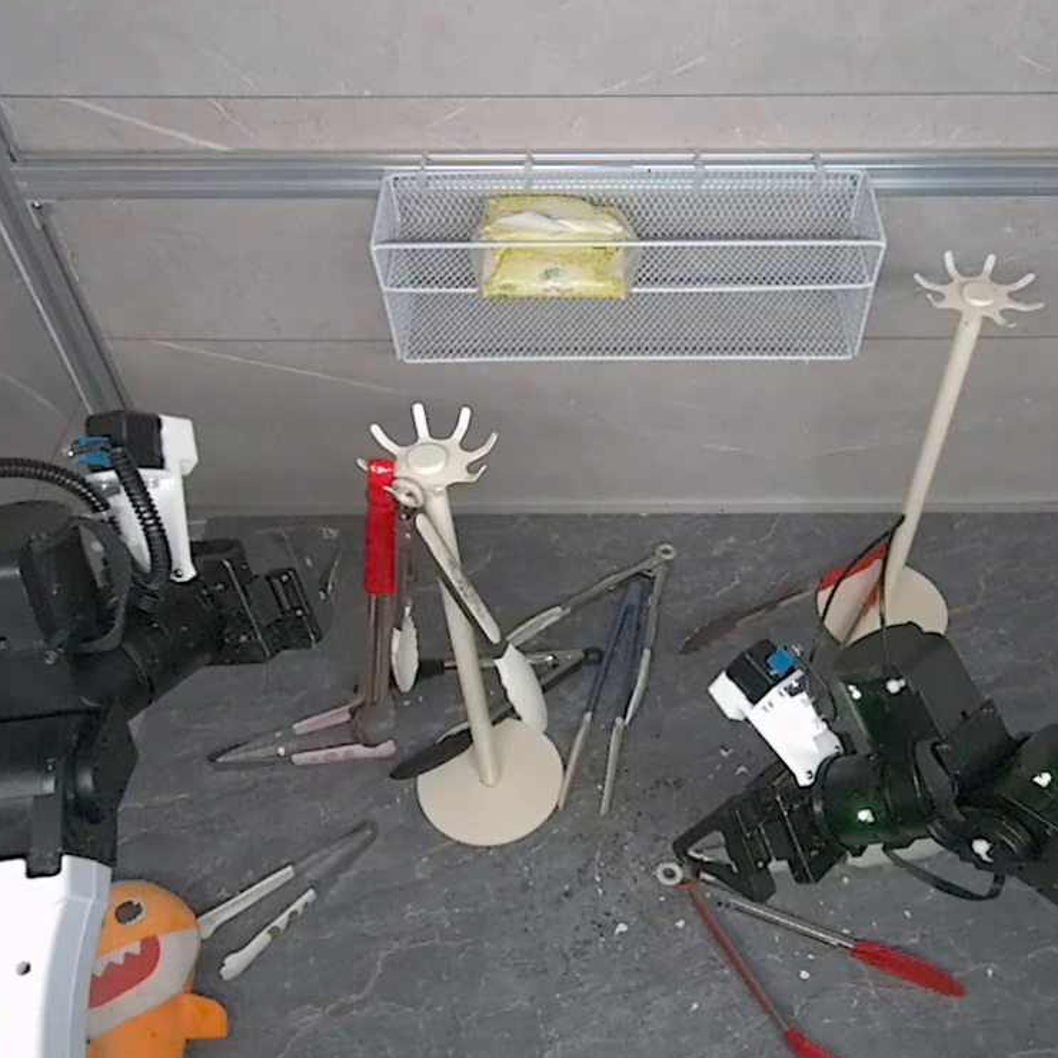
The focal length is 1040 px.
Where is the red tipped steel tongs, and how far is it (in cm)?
(901, 965), 90.9 cm
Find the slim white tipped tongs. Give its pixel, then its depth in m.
(210, 920), 0.906 m
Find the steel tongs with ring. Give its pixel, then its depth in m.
(662, 554), 1.176 m
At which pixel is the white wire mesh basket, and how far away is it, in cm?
(784, 272), 90.6 cm
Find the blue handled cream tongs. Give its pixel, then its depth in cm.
(639, 624), 111.9 cm
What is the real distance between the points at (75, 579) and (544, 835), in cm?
56.8
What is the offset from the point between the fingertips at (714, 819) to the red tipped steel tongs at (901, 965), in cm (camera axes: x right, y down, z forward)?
18.0, 16.1, 16.3
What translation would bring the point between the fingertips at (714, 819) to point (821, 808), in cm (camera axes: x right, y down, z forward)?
5.8, -2.6, -9.2
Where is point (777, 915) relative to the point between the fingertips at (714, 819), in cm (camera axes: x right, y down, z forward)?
7.2, 11.7, 16.2
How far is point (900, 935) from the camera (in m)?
0.91
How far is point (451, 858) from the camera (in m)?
0.96
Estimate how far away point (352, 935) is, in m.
0.91
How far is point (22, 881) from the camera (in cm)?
41.5
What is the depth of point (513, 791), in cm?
99.3
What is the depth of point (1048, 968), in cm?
89.3
